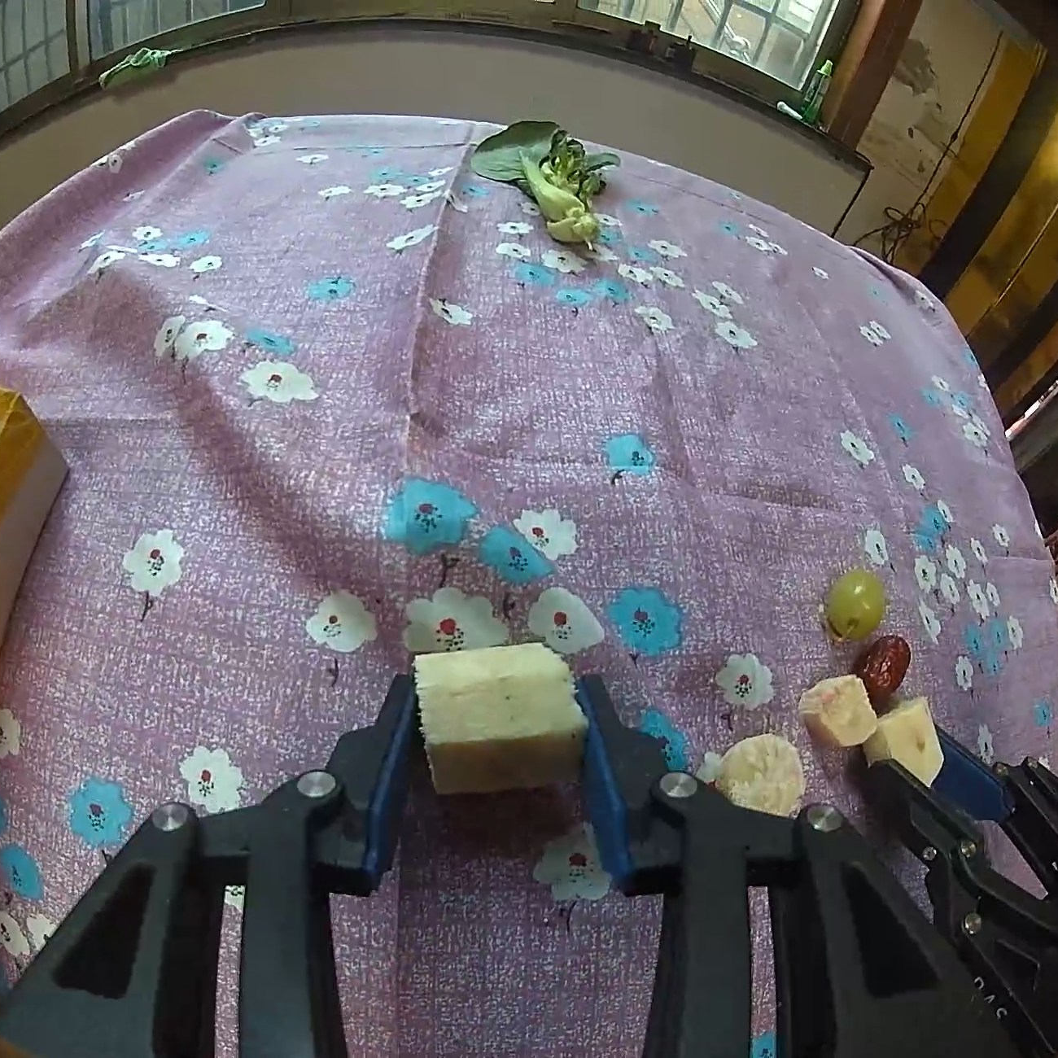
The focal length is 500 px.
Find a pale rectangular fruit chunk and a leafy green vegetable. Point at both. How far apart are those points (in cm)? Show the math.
Pale rectangular fruit chunk: at (503, 733), depth ≈ 9.9 cm
Leafy green vegetable: at (556, 174), depth ≈ 25.9 cm
Gap in the image plane ≈ 29.6 cm
Depth gap = 25.9 - 9.9 = 16.0 cm
Straight-line distance = √(gap in the image plane² + depth gap²) = √(29.6² + 16.0²) = 33.6 cm
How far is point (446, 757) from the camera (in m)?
0.100
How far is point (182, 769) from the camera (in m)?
0.109
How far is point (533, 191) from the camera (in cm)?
24.9
